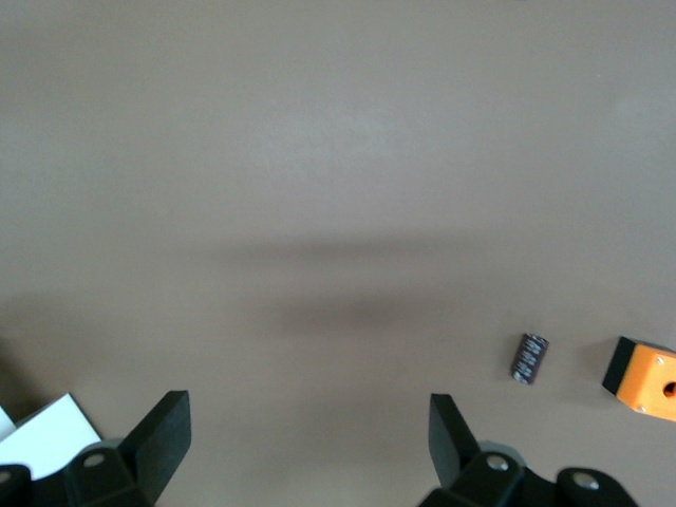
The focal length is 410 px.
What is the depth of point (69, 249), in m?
0.536
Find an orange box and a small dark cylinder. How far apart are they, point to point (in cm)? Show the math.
Orange box: at (644, 378), depth ≈ 49.8 cm
Small dark cylinder: at (529, 358), depth ≈ 53.2 cm
Offset in the image plane ≈ 12.8 cm
Depth offset = 53.2 − 49.8 = 3.4 cm
Straight-line distance = √(offset in the image plane² + depth offset²) = √(12.8² + 3.4²) = 13.2 cm
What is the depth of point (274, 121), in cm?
50.6
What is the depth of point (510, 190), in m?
0.519
